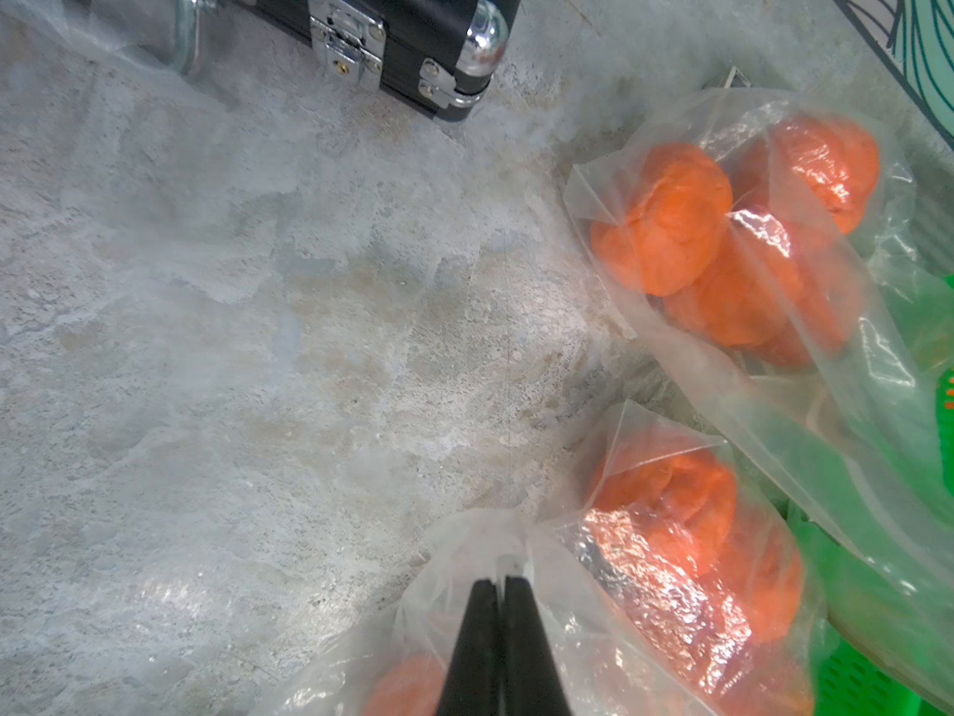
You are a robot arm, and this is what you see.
What horizontal direction, left or right, takes the orange @ <653, 252> to the black latched case @ <418, 48> in this picture?
(A) right (B) left
=> (B) left
Based on this camera view, which vertical direction (down or up) decreases the gripper's distance from the orange @ <653, 252>?
(A) down (B) up
=> (B) up
If the orange @ <653, 252> were slid to the black latched case @ <418, 48>, which way would it move in the image, down or up?
(A) up (B) down
=> (A) up
